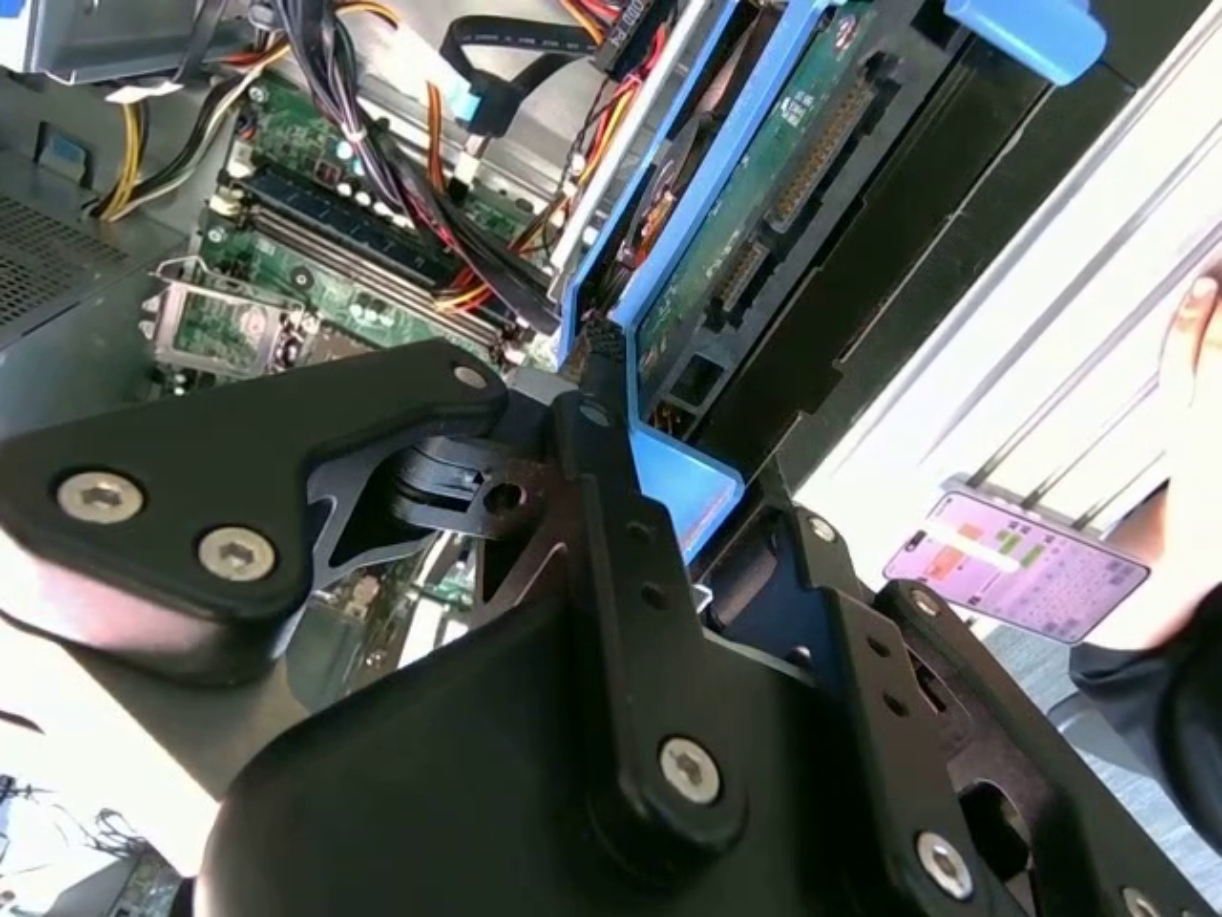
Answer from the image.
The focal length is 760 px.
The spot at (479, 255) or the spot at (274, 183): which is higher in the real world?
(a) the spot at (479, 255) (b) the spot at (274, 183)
a
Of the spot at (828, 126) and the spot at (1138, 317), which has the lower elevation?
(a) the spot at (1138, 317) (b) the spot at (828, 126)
a
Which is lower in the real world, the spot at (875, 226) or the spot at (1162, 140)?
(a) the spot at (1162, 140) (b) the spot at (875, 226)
a
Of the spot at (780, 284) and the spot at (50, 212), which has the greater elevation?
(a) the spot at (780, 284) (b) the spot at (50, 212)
a
